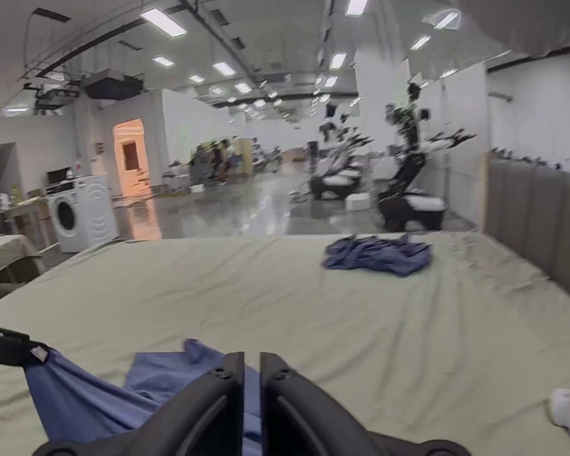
> how far apart the surface at (31, 205) and the surface at (271, 50)
Measure in m.
approx. 7.84 m
> Please compute the straight-line distance between the surface at (366, 156) and the surface at (228, 78). Measure in m.
approx. 5.61 m
> Is the surface at (366, 156) farther from the camera than the surface at (322, 314)?
yep
> Tell me the distance between the camera and the surface at (167, 104). Measure in m.
approx. 6.33 m
> Tell me the distance between the camera and the surface at (31, 205). Measure in m.
approx. 2.10 m
